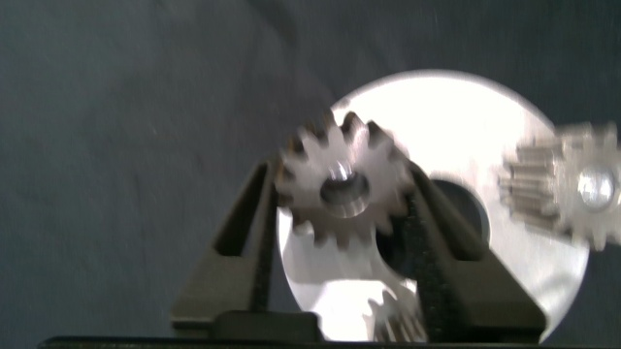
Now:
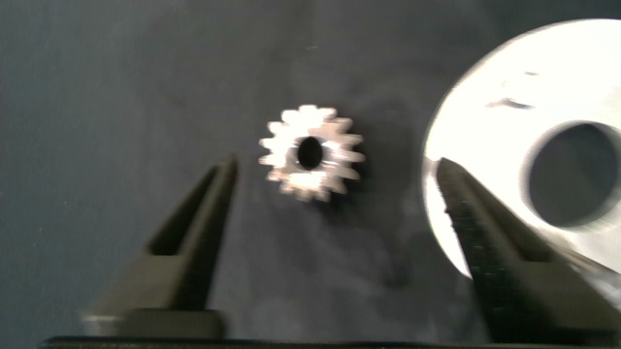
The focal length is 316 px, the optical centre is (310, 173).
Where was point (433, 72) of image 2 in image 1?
[273, 139]
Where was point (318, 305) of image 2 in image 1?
out of view
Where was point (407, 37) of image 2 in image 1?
[243, 108]
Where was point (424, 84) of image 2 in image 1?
[267, 152]
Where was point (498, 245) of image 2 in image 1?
on the gripper
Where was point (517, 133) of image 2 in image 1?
hidden
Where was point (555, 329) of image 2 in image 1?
on the gripper
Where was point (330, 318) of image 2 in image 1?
out of view
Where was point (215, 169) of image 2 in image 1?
on the gripper
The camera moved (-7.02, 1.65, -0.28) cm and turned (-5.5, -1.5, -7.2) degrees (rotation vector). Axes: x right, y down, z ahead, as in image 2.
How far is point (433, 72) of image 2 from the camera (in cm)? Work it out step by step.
In image 1: (273, 139)
Lens distortion: small
Corrected for the turn = (273, 139) rotated by (5.5, 1.5, 7.2) degrees = (287, 104)
Parallax in x = 287 − 433 = -146 px
Pixels from centre = 287 − 310 = -23 px
Depth = (focal length × move right − pixels from centre × move ahead) ÷ parallax = (316 × (-7.02) − (-23) × (-0.28)) ÷ (-146) = (-2218.32 − 6.44) ÷ (-146) = -2224.76 ÷ (-146) = 15.2 cm
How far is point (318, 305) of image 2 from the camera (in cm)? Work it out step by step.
In image 1: out of view, so can't triangulate
Depth by eye ≈ 17.1 cm
